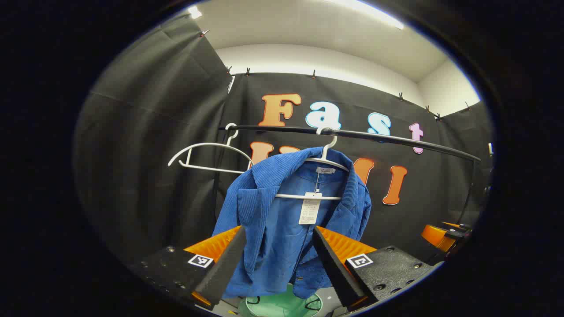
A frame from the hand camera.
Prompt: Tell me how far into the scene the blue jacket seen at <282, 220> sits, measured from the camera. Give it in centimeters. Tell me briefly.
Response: 30.6 centimetres or so.

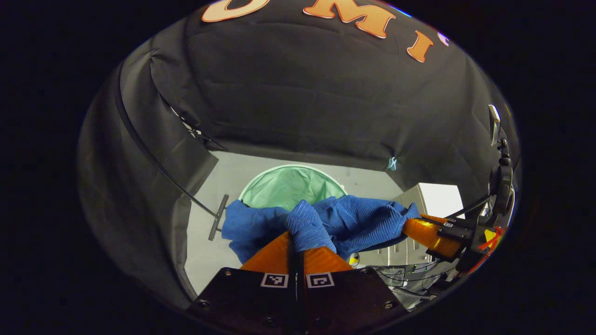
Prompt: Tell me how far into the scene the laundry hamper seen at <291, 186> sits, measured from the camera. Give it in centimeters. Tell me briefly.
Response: 57.3 centimetres or so.

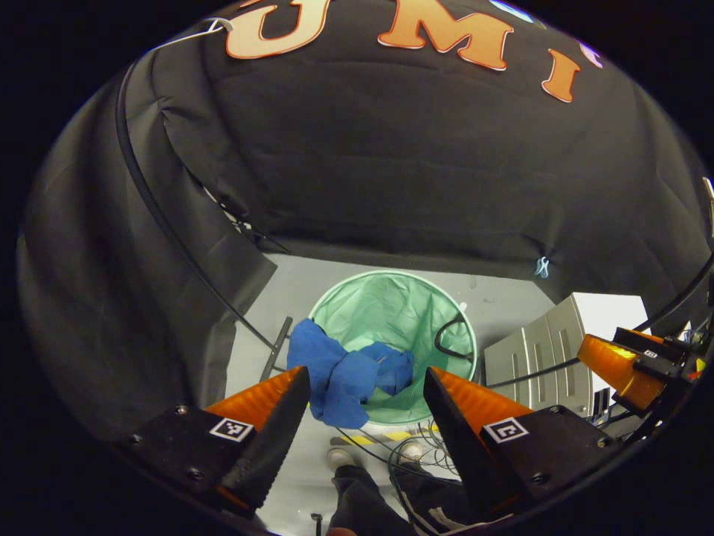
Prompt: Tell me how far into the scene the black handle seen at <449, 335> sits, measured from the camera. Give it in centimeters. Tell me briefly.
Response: 49.2 centimetres or so.

